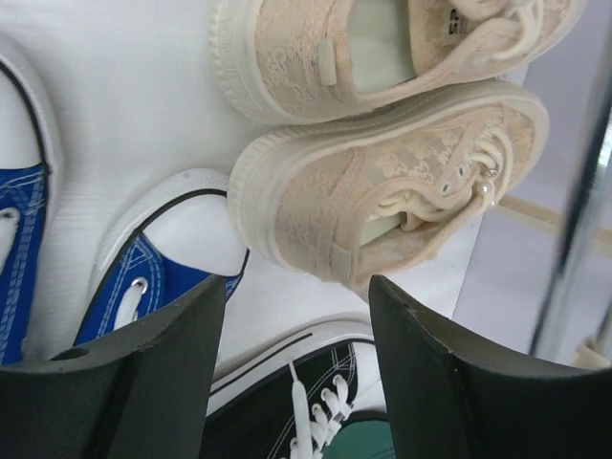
Q: Dragging the blue sneaker at column 175, row 239 to the left in the image: away from the centre or toward the centre?
a. toward the centre
b. away from the centre
A: b.
Q: After a 180-degree roll of the camera about its lens axis, is the beige sneaker at column 342, row 201 pictured to the right or left of the blue sneaker at column 175, row 239?
a. right
b. left
A: b.
